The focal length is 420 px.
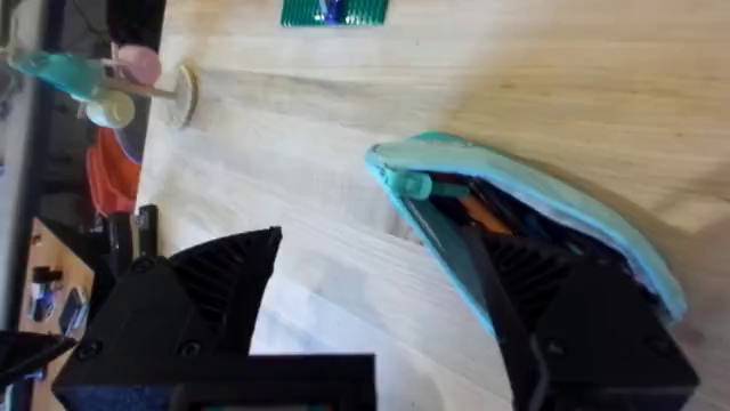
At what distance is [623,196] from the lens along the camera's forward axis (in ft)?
0.918

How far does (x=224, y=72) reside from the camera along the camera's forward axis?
23.14 inches

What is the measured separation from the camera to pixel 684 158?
26.0cm

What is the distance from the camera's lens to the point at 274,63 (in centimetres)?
51.8

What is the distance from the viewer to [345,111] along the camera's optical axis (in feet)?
1.443

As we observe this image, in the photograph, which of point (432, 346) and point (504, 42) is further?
point (432, 346)

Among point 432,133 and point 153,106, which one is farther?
point 153,106

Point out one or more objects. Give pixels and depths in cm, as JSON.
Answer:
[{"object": "bag", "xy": [536, 199], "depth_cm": 21.9}]

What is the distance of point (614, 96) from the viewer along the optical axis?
286 millimetres

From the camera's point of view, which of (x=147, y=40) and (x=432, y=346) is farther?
(x=147, y=40)

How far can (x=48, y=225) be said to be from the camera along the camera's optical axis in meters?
1.511

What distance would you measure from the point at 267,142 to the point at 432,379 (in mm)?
331

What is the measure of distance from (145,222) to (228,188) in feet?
0.724

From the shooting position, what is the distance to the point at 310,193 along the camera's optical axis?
46.7cm

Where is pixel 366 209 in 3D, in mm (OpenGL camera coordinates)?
(-3, -10, -417)

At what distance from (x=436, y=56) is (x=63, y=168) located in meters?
3.599

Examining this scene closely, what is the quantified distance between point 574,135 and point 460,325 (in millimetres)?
175

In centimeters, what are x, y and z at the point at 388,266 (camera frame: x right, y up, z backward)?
(1.8, -6.4, -39.8)
